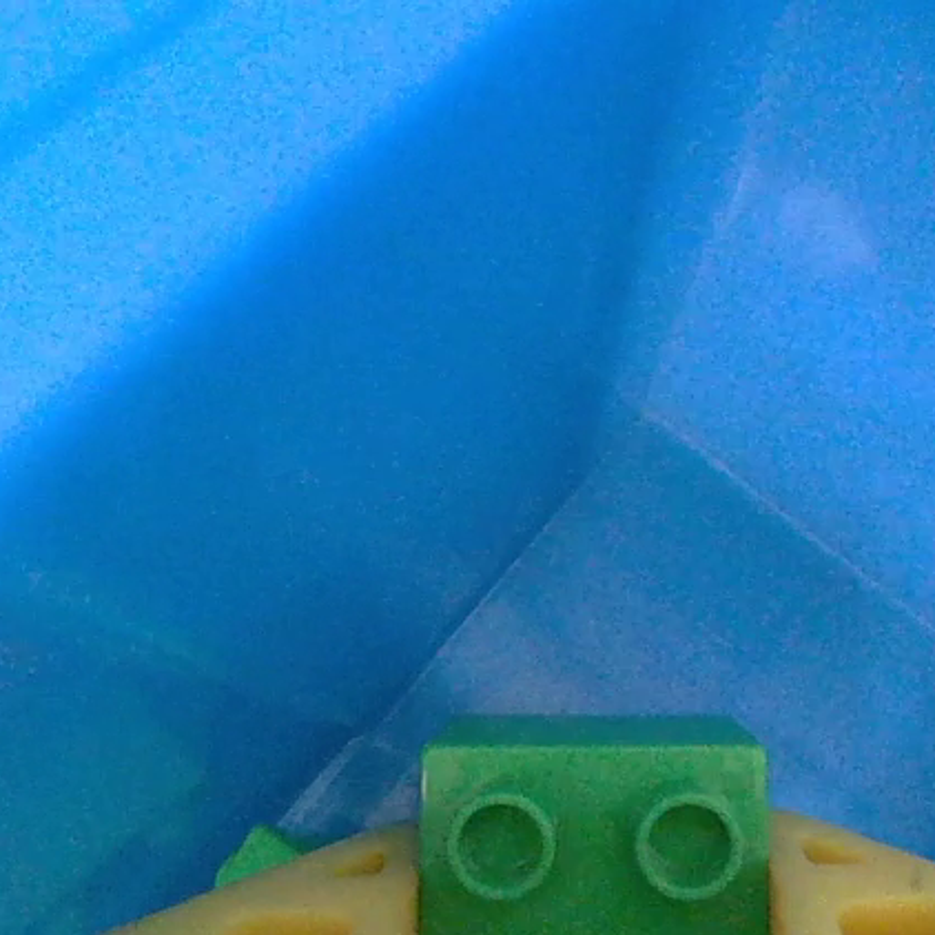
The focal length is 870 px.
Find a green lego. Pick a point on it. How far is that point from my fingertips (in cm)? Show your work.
Where the fingertips would meet: at (591, 860), depth ≈ 9.3 cm
Green lego: at (594, 851), depth ≈ 7.6 cm
Forward = object depth − fingertip depth = 7.6 − 9.3 = -1.7 cm
Right of the fingertips ≈ 0.0 cm
Down from the fingertips ≈ -0.7 cm
Distance = √(forward² + right² + down²) = √((-1.7)² + 0.0² + (-0.7)²) = 1.8 cm
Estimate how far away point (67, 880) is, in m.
0.08
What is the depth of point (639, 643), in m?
0.14
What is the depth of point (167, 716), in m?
0.07
